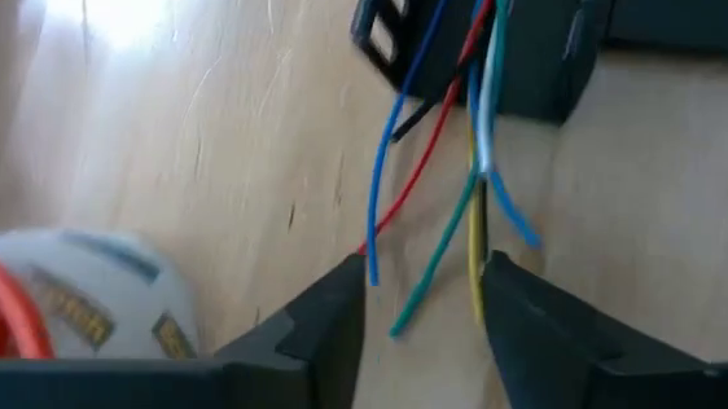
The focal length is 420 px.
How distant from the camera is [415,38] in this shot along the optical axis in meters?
0.14

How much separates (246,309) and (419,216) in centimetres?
7.1

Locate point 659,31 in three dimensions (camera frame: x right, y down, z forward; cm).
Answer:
(8.4, -4.9, 11.5)

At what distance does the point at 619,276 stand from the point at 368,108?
0.09m

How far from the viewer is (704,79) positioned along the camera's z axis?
0.363 feet

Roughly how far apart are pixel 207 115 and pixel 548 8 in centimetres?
12.6

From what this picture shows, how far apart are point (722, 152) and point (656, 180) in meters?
0.02

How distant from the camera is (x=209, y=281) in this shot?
159mm

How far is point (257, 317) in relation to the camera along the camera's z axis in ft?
0.50

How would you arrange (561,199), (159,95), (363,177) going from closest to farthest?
(561,199) → (363,177) → (159,95)

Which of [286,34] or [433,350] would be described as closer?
[433,350]

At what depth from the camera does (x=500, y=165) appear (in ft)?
0.42

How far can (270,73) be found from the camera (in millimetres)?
157

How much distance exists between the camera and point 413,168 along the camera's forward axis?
0.14 metres

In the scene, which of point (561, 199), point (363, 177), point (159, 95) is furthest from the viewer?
point (159, 95)

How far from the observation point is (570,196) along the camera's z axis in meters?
0.12

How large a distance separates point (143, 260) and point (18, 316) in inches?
1.83

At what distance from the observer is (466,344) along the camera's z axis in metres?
0.13

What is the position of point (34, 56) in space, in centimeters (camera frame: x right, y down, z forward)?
(-15.3, -6.9, 19.9)

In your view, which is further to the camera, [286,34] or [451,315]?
[286,34]

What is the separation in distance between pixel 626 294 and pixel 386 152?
0.08m

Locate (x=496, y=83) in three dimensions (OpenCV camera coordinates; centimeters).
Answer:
(4.0, -3.7, 12.5)

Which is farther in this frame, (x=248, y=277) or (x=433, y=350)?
(x=248, y=277)
